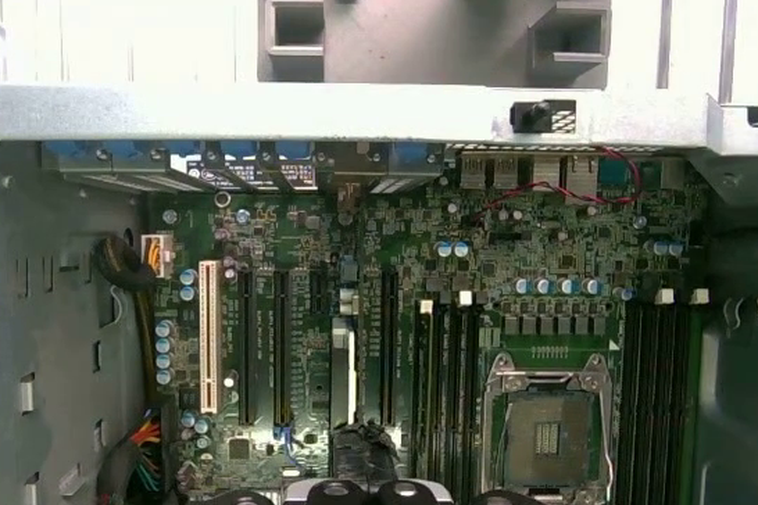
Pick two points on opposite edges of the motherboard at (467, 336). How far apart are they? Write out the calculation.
Physical span ~ 28.3 cm
Edge pixels: (157, 321), (644, 345)
Span in pixels = sqrt((644 - 157)**2 + (345 - 321)**2) = 488 px
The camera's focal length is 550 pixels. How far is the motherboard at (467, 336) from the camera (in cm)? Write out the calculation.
Distance from the camera = focal length * physical span / span in pixels = 550 * 28.3 / 488 = 31.9 cm
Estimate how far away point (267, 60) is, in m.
0.322
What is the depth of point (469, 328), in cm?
31.6
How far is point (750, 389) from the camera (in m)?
0.288
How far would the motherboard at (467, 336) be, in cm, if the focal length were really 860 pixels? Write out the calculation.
Distance from the camera = focal length * physical span / span in pixels = 860 * 28.3 / 488 = 49.9 cm
